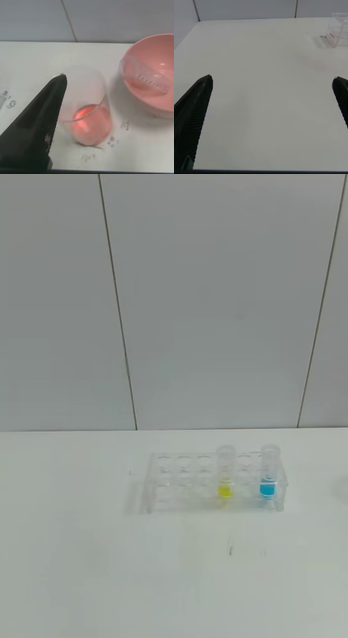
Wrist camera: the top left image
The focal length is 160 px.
Question: Nearer to camera: pixel 126,79, or pixel 29,68?
Answer: pixel 126,79

Question: nearer the camera? pixel 85,136 or pixel 8,132
Answer: pixel 8,132

Question: Depth-wise, which is further back, pixel 62,82 or pixel 10,102?
Answer: pixel 10,102

Question: Give an estimate of the distance between pixel 85,136 and pixel 62,82.
Answer: 12.1cm

Question: Tell me how far into the scene pixel 157,106 sits, measured from the camera.
Answer: 18.3cm

Question: How far apart, point to point, are pixel 126,79 and pixel 8,132?
Answer: 17.9cm

